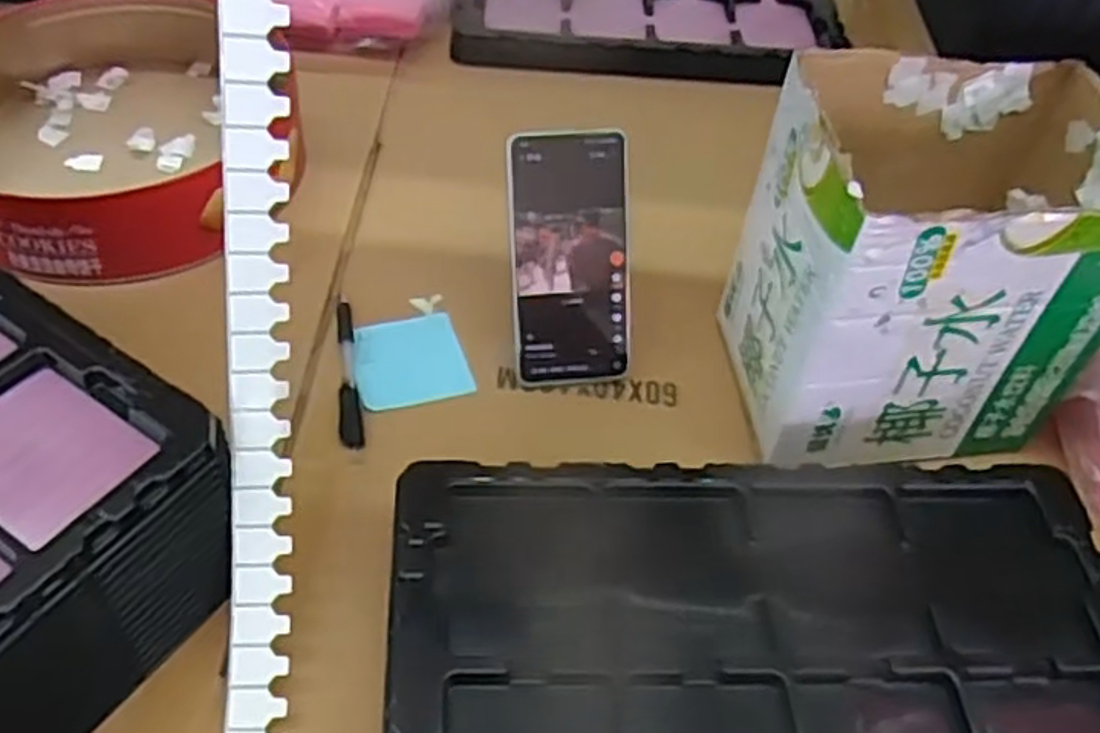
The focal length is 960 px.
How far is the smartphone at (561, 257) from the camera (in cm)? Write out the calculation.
Opposite edges: (566, 131), (571, 383)
Physical size across the line of sight ≈ 16.5 cm
Size in the image = √((571 - 566)² + (383 - 131)²) = 252 px
Depth = focal length × physical size / size in the image = 960 × 16.5 / 252 = 62.9 cm
